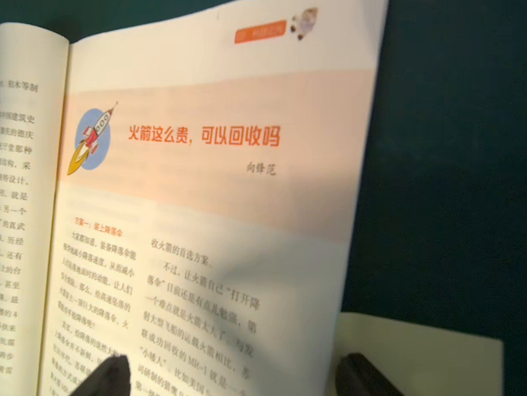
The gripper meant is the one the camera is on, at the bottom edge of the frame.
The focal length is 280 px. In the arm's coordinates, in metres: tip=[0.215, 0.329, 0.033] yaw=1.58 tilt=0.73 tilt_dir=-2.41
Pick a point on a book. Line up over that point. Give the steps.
Book: pixel (156, 154)
Where the gripper would land: (254, 358)
Gap right in the picture ≈ -0.049 m
Gap up in the picture ≈ 0.081 m
Picture right, in the arm's axes = (cos(yaw), sin(yaw)) = (cos(1.58), sin(1.58)) = (-0.009, 1.000)
Picture up, in the arm's axes = (-sin(yaw), cos(yaw)) = (-1.000, -0.009)
Move = gap right * picture right + gap up * picture up = -0.049 * (-0.009, 1.000) + 0.081 * (-1.000, -0.009) = (-0.081, -0.050) m
Target = tip + move = (0.215, 0.329) + (-0.081, -0.050) = (0.134, 0.279) m
Distance to move = sqrt((-0.081)^2 + (-0.050)^2) = 0.095 m
Lined up before moving (within 0.02 m)? 0.095 >= 0.02, so no
